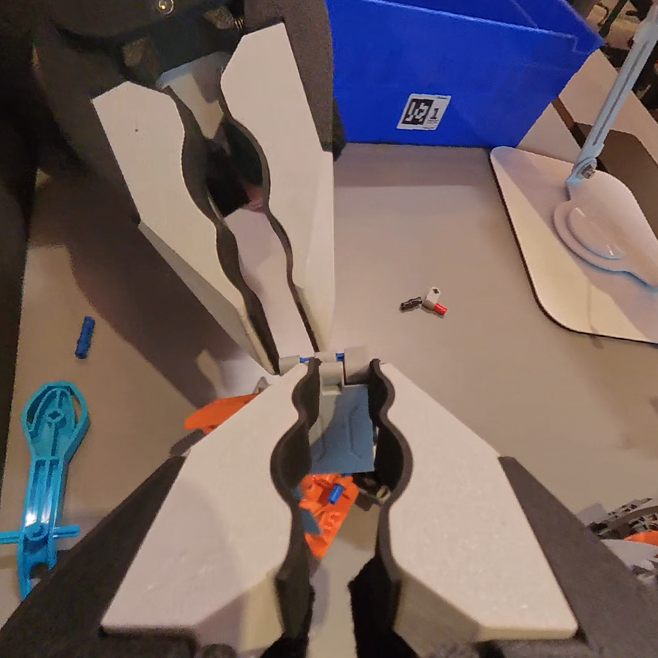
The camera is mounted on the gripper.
the tabletop at [476, 238] camera depth (mm) = 394
dist the tabletop at [476, 238] to point [111, 620] (mm) = 384
camera-to-point [111, 620] distance (mm) = 58
depth at point [358, 329] (mm) = 301
point [258, 424] or point [165, 41] nearer camera = point [258, 424]
point [647, 629] to point [258, 424] straight line (mm) = 76
farther from camera (point [360, 328] vs point [347, 419]) = point [360, 328]
point [647, 629] depth (from camera) (mm) = 56
